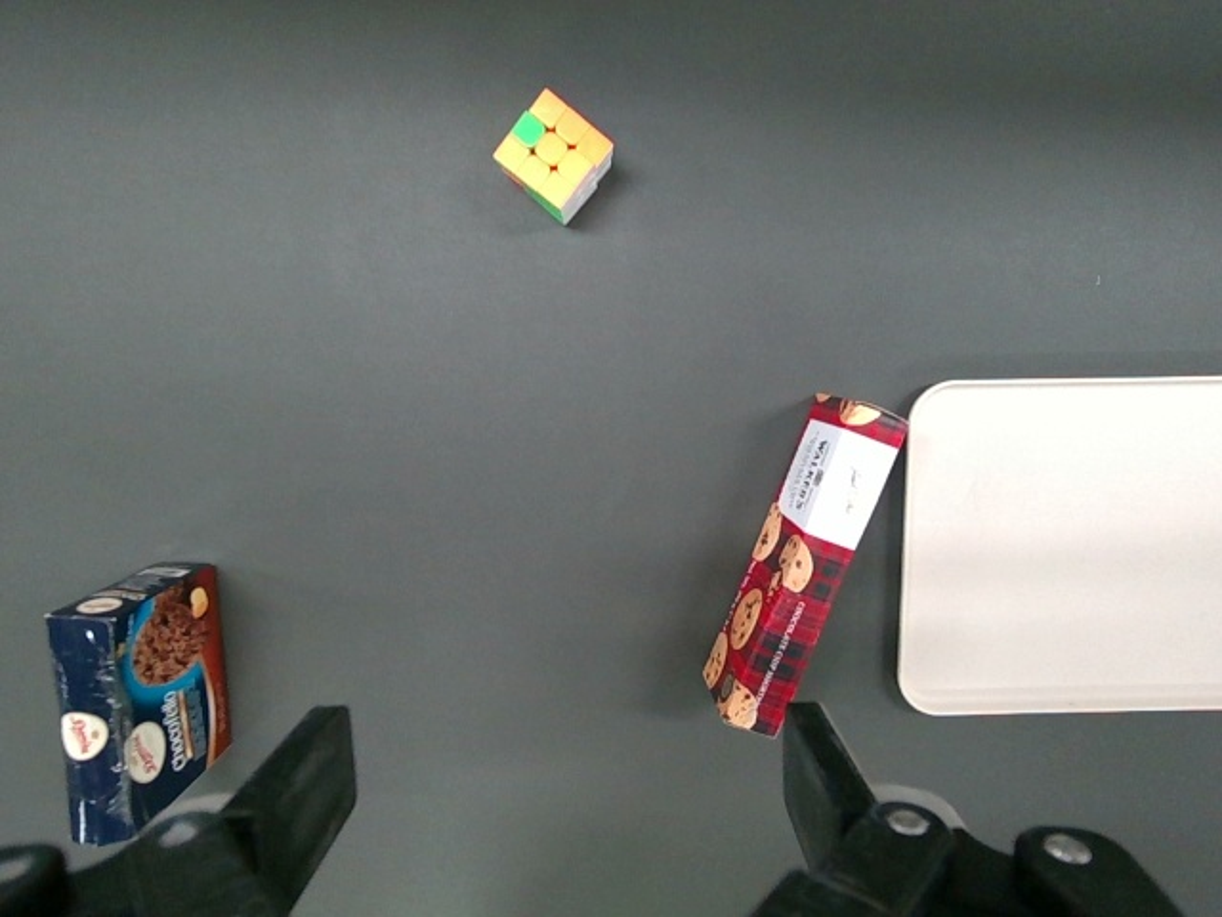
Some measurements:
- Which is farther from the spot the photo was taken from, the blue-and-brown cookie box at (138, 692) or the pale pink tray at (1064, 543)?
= pale pink tray
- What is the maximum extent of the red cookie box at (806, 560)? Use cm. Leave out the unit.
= 23
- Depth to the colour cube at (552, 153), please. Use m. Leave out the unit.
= 0.48
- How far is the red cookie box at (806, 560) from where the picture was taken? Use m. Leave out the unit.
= 0.48
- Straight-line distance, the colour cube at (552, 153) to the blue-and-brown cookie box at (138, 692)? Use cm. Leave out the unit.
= 45
